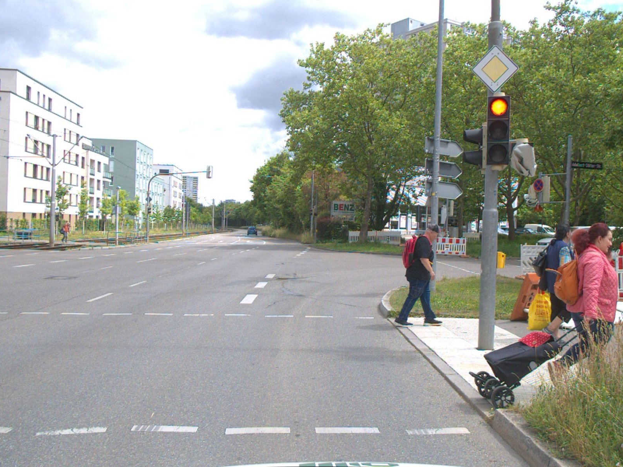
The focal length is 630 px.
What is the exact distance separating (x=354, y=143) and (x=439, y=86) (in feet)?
121

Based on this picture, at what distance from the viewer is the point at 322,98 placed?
151 feet

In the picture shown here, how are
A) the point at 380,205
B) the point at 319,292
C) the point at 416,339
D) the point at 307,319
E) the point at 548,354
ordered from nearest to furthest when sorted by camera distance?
the point at 548,354
the point at 416,339
the point at 307,319
the point at 319,292
the point at 380,205

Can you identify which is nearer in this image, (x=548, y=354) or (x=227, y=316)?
(x=548, y=354)

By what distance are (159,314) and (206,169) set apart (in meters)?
43.1

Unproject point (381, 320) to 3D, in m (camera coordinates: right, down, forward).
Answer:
(1.18, 1.40, 10.62)

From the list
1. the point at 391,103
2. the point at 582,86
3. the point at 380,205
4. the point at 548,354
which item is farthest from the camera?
the point at 380,205

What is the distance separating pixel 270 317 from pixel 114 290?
532cm

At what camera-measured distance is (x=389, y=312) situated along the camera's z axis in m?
11.1

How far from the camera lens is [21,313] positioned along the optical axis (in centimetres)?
1076

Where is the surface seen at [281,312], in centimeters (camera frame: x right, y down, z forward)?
(-55, 136, 1142)

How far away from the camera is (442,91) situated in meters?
14.0

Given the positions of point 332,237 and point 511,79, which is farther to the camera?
point 332,237

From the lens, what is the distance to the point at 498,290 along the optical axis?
14.7 m

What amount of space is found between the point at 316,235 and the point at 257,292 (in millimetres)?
36890

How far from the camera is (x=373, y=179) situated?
55.1m

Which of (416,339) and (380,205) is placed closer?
(416,339)

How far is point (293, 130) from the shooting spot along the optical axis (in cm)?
4551

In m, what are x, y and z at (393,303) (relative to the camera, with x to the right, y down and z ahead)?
(1.54, 1.25, 11.72)

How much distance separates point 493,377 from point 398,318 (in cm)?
432

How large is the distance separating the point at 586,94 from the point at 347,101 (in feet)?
53.6

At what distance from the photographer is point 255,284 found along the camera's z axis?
53.8ft

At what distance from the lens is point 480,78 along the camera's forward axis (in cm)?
774
